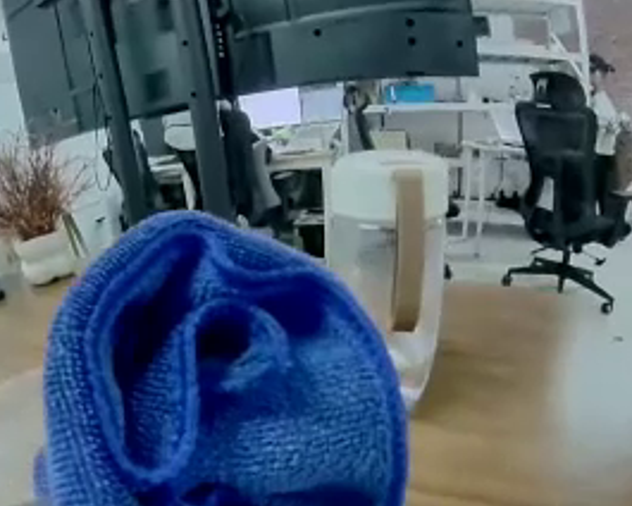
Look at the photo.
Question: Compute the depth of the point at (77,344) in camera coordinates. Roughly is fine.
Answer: 61 mm

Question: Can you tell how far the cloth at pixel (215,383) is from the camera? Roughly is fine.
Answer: 81 mm

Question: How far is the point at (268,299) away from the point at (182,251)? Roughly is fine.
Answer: 26 mm

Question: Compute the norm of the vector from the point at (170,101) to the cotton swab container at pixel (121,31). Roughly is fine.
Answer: cotton swab container not visible

